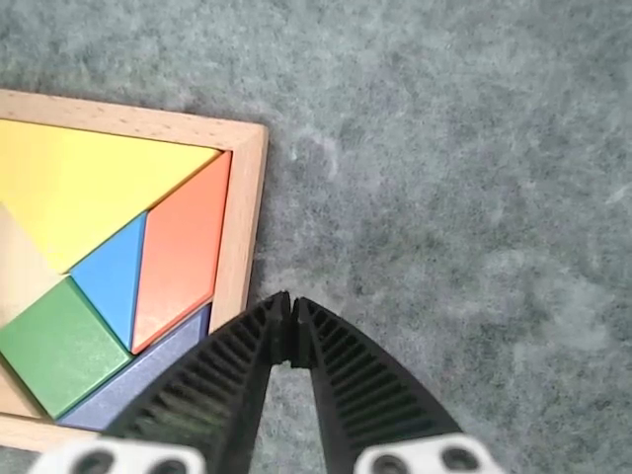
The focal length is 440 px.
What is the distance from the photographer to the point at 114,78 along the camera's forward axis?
0.511ft

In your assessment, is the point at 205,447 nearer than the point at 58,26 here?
Yes

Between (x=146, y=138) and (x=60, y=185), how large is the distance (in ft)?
0.107

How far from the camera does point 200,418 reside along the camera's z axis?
84 mm

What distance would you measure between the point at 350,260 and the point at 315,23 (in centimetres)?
8.2

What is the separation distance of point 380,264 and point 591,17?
0.109 meters

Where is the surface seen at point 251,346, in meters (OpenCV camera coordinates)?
(-0.018, 0.027, 0.109)

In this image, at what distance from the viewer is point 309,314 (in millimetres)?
120

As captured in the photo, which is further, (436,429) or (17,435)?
(17,435)

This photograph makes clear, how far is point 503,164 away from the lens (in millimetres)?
153

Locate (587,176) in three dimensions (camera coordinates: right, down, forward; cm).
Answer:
(8.9, -2.1, 15.2)

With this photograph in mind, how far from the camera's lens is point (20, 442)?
0.153 m

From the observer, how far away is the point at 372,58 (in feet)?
0.500

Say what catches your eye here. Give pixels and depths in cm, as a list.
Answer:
- wooden tray [248, 217]: 14.7 cm

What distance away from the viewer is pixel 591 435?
0.155 meters

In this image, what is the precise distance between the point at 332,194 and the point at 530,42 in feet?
0.275

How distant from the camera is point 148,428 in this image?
8.1cm
